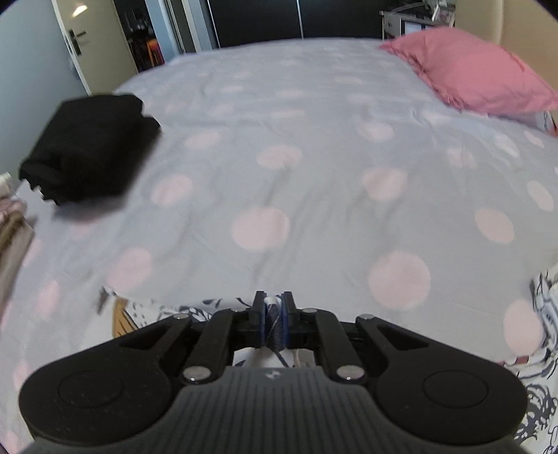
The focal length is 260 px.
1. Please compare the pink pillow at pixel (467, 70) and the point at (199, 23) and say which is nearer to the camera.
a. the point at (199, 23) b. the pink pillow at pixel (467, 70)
b
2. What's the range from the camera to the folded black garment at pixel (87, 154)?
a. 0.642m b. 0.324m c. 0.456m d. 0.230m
b
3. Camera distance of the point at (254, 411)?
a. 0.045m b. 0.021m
a
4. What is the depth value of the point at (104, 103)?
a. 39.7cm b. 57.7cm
a
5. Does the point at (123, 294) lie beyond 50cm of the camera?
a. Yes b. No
b
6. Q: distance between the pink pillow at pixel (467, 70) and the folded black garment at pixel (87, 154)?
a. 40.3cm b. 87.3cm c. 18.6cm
b
